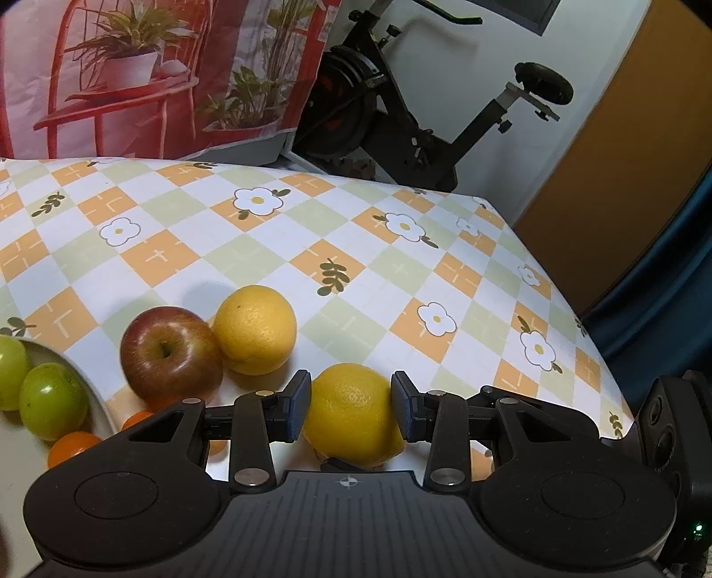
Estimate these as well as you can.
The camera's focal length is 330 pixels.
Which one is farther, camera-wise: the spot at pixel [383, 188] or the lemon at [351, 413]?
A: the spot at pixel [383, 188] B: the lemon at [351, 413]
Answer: A
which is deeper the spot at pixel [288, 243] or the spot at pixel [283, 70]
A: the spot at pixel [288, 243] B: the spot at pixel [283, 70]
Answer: B
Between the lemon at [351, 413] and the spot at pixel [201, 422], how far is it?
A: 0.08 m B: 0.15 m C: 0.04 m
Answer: A
